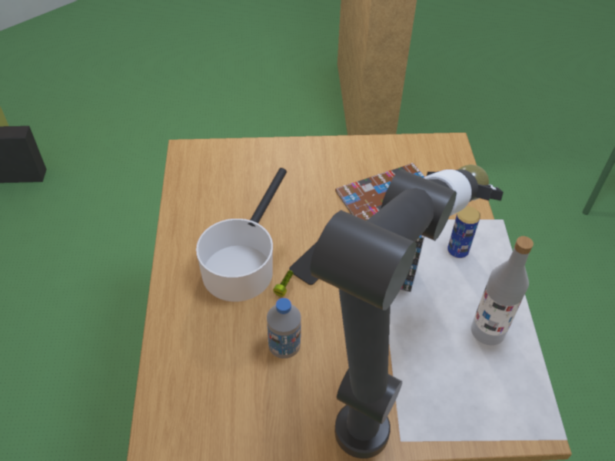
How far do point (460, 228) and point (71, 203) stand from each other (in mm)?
1917

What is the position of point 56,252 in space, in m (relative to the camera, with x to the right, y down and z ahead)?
(-1.021, 0.089, 2.625)

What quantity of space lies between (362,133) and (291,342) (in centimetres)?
156.4

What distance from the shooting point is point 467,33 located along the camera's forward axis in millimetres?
3740

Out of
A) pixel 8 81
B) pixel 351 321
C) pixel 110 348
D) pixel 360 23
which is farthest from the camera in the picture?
pixel 8 81

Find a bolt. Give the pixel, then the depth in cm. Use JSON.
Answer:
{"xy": [281, 286], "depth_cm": 145.4}

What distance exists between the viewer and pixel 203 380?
133.1cm

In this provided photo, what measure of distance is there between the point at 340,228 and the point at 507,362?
83.9 cm

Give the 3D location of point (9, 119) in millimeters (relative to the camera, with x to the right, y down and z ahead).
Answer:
(-1463, -546, 3171)

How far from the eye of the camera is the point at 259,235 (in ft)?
4.958

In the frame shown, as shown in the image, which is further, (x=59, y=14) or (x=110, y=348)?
(x=59, y=14)

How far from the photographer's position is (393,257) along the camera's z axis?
2.160 ft

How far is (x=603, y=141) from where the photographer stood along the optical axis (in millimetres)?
3129

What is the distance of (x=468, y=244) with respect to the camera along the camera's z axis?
1.514 meters

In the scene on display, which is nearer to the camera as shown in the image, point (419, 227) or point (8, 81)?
point (419, 227)

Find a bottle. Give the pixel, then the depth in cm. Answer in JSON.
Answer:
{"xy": [284, 329], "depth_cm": 128.7}

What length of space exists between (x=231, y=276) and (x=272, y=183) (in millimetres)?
279

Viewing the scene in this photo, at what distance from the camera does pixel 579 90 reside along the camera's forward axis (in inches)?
133.75

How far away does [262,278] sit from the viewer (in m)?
1.442
